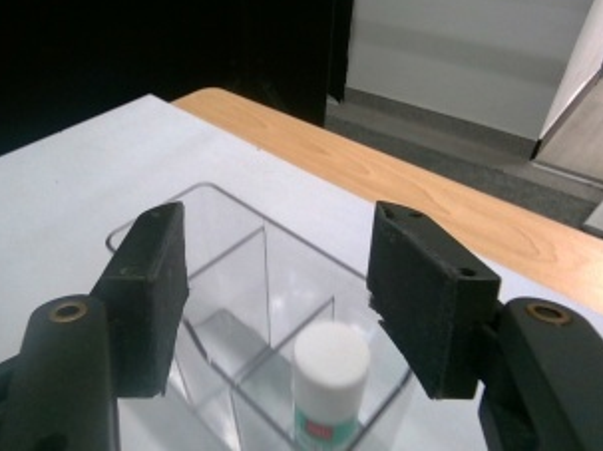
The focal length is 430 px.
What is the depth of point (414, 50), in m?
1.55
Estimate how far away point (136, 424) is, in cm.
22.7
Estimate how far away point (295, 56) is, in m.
1.32
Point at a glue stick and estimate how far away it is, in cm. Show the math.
Position in the image: (329, 346)
Opposite edges: (293, 386), (363, 386)
Size in pixels = 363 - 293 = 70 px
Real size ~ 2.4 cm
Depth = focal length * real size / size in pixels = 430 * 2.4 / 70 = 14.7 cm
